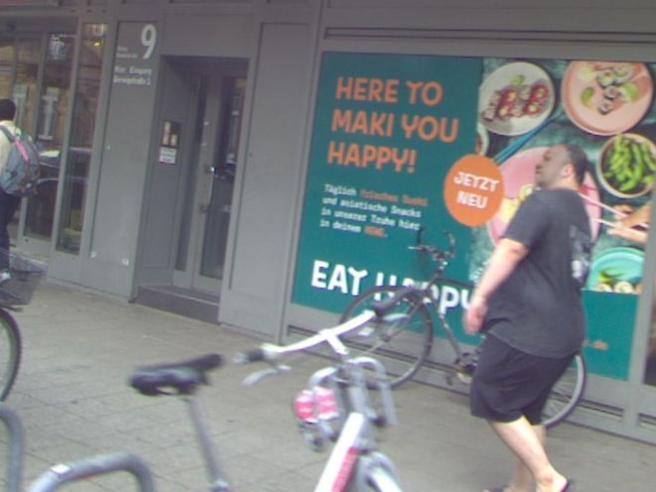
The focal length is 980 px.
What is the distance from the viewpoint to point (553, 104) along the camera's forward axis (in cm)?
652

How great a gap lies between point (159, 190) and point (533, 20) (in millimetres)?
3967

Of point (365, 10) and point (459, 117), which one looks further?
point (365, 10)

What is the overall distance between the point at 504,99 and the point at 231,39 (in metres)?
2.64

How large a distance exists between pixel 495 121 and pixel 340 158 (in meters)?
1.32

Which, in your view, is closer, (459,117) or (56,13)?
(459,117)

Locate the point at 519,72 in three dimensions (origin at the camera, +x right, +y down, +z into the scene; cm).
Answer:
(132, -115, 667)

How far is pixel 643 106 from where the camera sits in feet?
20.2

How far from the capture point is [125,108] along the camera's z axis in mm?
9113

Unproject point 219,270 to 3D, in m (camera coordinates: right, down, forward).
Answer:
(-1.10, 0.24, 10.08)

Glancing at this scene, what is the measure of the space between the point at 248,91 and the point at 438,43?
183cm

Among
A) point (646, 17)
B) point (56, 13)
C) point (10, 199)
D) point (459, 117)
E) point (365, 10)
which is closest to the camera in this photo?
point (646, 17)

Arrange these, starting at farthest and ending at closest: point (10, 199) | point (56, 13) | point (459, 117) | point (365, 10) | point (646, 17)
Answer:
point (56, 13) → point (10, 199) → point (365, 10) → point (459, 117) → point (646, 17)

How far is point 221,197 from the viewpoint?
9974mm

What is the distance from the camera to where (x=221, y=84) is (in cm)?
905

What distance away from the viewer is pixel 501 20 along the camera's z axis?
22.1 ft

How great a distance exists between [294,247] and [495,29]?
7.52 ft

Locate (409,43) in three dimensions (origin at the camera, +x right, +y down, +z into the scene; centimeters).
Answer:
(60, -145, 718)

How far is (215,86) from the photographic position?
29.8 feet

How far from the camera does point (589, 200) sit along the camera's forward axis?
4.45m

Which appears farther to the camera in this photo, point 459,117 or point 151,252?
point 151,252

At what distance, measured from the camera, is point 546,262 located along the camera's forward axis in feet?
14.4

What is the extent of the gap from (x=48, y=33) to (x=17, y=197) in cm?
246
